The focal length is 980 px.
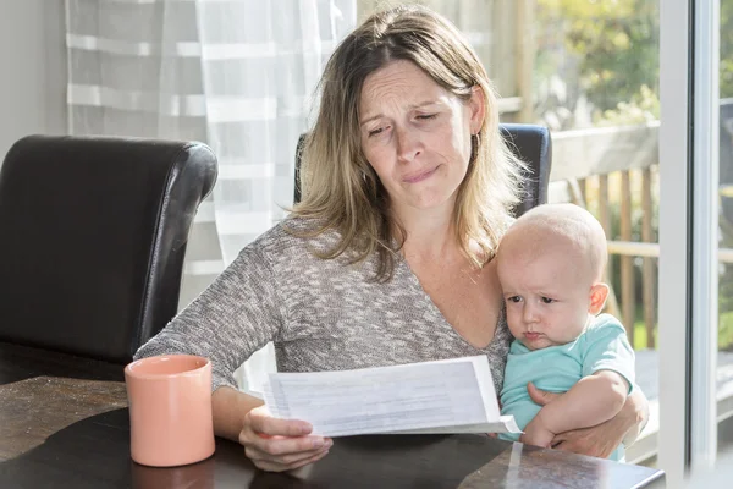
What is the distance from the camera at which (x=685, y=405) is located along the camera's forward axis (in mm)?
2203

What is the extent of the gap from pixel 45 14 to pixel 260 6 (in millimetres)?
979

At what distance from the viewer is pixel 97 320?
167 centimetres

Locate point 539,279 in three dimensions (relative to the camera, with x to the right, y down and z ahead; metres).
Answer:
(0.26, 0.05, 1.46)

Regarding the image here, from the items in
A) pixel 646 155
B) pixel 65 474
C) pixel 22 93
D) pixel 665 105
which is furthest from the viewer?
pixel 22 93

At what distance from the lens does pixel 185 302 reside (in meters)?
2.83

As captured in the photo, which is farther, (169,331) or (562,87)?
(562,87)

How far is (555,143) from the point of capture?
9.11 ft

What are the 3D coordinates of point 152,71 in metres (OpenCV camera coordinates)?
(-0.64, -0.51, 2.90)

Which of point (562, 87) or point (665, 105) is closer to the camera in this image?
point (665, 105)

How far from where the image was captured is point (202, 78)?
2.75 meters

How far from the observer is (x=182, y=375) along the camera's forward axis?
1068 millimetres

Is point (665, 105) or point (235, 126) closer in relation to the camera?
point (665, 105)

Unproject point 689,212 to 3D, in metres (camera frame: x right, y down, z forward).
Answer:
(0.71, -0.07, 2.13)

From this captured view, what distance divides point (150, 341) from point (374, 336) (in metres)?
0.35

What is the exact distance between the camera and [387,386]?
3.50 feet

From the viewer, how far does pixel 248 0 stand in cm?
259

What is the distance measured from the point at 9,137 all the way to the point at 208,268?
35.6 inches

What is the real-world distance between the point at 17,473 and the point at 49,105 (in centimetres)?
236

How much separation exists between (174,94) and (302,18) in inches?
20.5

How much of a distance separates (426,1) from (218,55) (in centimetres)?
63

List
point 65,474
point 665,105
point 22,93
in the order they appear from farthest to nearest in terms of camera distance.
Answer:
point 22,93
point 665,105
point 65,474

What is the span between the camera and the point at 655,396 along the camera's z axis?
8.93ft
